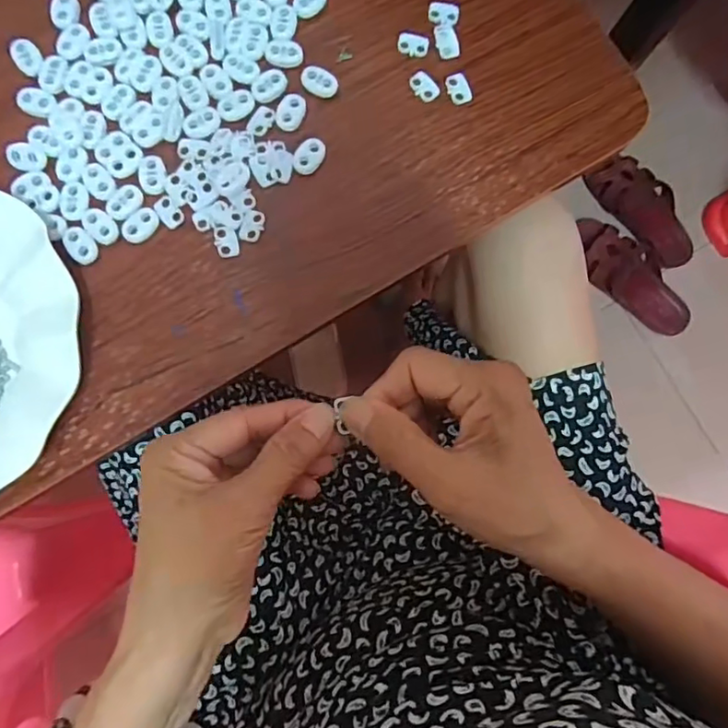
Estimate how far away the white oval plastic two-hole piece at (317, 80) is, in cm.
34.5
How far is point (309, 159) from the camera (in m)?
0.338
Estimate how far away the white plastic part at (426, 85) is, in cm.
34.9
